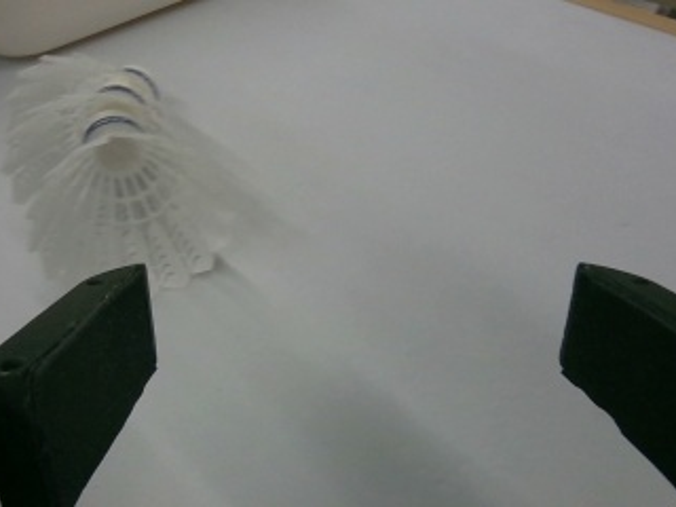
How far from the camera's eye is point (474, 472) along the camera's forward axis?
5.35 inches

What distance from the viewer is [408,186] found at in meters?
0.215

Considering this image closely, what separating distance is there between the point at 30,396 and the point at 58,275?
13.7cm

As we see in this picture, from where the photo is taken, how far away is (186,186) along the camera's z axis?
0.206 metres

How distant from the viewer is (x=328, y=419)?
14.3 cm

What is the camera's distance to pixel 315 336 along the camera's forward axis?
6.35 inches

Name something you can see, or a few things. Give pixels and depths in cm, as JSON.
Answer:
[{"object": "shuttlecock", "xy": [115, 176], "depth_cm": 20.5}]

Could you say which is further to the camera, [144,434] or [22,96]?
[22,96]

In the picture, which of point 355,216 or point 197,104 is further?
point 197,104

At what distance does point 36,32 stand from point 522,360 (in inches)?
12.01

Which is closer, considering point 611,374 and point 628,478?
point 611,374

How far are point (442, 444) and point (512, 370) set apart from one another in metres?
0.037

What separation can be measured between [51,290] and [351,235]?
4.62 inches

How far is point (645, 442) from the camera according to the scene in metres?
0.078

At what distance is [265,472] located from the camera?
13.1cm

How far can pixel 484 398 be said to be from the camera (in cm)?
15.1

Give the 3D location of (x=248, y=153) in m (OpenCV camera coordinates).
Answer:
(-0.044, -0.050, 0.225)

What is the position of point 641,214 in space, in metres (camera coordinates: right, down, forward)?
(0.138, -0.018, 0.214)
